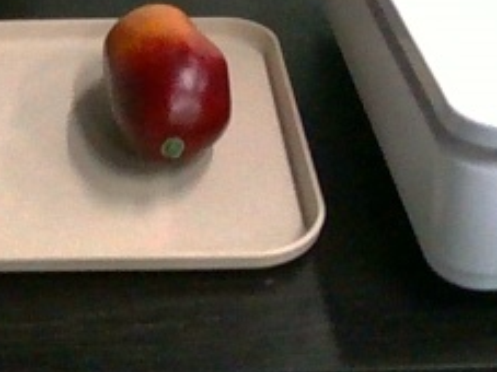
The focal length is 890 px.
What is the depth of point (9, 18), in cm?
59.7
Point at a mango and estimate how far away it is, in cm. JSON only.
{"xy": [167, 86], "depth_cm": 41.5}
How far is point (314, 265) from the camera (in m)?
0.382
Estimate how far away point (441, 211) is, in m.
0.340
